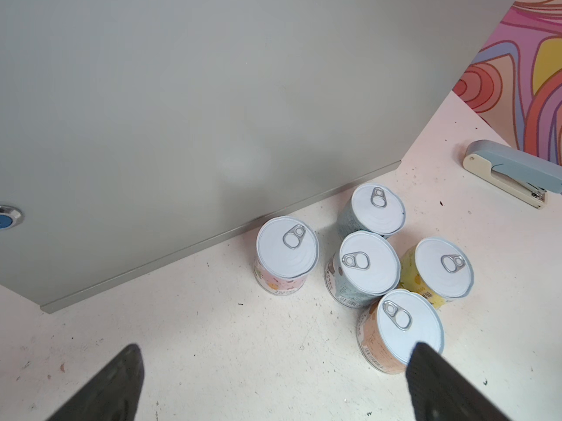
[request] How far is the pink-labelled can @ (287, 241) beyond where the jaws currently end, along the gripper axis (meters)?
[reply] Looks like 0.226 meters.
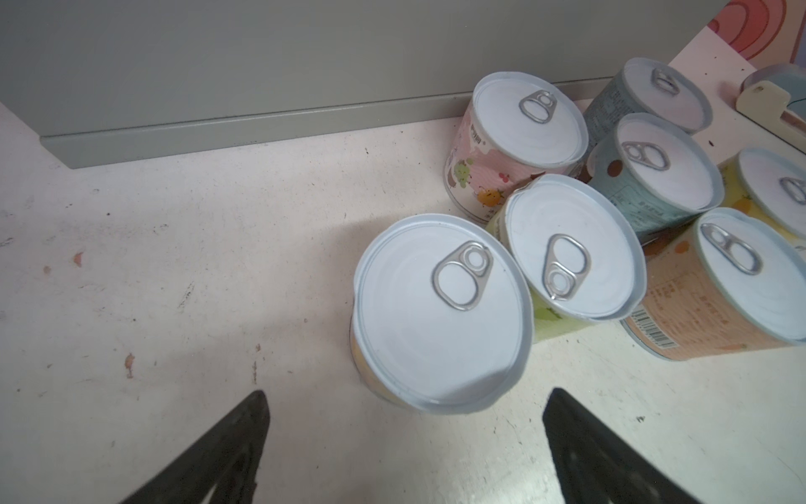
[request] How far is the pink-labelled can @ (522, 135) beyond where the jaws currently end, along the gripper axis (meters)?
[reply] Looks like 0.114 meters.
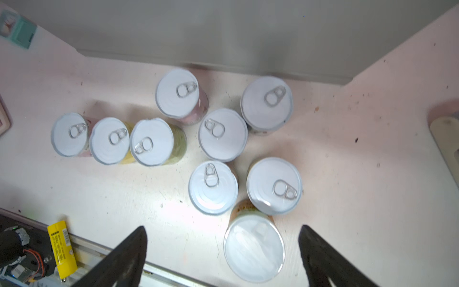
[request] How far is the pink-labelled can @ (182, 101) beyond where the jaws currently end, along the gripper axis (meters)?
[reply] Looks like 0.192 meters.
